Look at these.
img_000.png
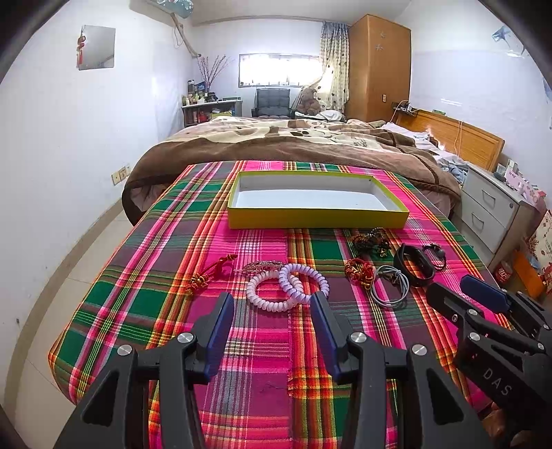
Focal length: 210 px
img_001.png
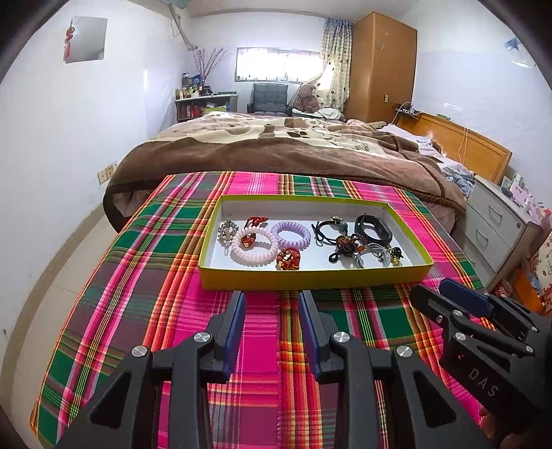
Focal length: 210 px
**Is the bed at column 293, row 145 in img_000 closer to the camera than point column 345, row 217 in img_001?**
no

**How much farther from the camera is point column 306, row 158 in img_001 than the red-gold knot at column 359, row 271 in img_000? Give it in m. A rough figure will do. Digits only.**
0.54

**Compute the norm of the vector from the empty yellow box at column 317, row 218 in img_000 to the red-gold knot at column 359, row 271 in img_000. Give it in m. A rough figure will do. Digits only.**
0.10

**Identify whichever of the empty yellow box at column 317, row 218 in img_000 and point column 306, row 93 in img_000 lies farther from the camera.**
point column 306, row 93 in img_000

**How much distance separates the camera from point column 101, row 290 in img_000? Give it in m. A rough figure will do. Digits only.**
0.19

